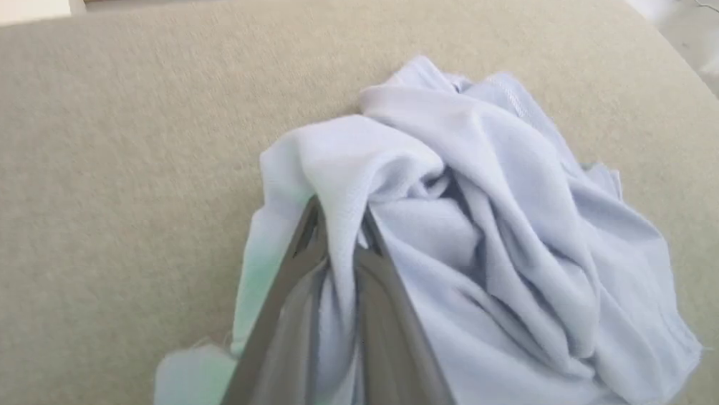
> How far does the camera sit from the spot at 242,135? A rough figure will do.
about 21 cm
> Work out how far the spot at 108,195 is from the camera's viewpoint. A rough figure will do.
about 17 cm
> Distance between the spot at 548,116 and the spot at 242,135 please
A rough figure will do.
about 27 cm
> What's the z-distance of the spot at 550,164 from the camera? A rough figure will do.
about 20 cm
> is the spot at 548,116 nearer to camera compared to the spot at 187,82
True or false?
false
